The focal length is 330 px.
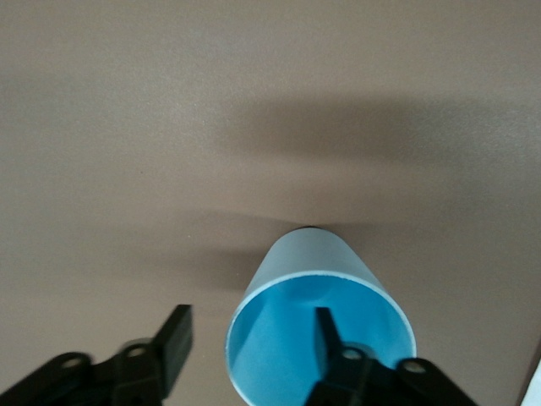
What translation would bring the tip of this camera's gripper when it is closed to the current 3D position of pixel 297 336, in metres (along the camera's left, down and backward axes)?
(-0.025, 0.013, -0.025)

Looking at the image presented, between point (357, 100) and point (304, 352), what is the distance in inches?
5.62

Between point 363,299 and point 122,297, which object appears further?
point 122,297

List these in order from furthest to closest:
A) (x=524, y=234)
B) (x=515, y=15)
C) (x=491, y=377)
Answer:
(x=491, y=377), (x=524, y=234), (x=515, y=15)

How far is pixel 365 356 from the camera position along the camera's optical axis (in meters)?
0.111

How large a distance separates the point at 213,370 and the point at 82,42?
228 mm

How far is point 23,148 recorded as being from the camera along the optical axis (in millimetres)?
203

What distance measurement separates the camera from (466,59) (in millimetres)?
175

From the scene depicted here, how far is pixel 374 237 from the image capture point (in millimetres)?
203

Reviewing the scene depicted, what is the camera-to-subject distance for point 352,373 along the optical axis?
0.337 ft

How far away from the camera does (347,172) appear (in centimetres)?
19.4

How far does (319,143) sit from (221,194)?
0.067 meters

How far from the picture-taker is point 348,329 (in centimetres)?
18.3

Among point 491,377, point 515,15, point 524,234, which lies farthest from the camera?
point 491,377

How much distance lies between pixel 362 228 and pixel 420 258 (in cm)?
4.2

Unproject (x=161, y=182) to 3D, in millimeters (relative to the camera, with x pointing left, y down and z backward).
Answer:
(69, -15, -203)

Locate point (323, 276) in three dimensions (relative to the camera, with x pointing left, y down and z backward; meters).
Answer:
(-0.032, 0.045, -0.211)

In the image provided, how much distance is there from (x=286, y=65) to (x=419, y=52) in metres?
0.072

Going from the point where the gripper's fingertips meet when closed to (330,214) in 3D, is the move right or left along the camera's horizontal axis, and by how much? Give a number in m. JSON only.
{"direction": "right", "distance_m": 0.045}

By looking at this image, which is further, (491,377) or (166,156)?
(491,377)

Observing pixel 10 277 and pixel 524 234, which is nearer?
pixel 524 234

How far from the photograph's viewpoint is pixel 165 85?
0.188 metres

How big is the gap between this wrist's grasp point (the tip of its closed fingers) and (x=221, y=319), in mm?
68

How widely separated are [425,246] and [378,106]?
9.1cm

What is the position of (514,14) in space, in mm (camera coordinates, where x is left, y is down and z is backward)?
(-124, -99, -168)

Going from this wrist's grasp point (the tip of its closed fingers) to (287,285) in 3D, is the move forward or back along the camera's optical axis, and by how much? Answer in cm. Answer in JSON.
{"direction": "forward", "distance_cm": 5.1}

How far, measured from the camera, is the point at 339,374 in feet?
0.330
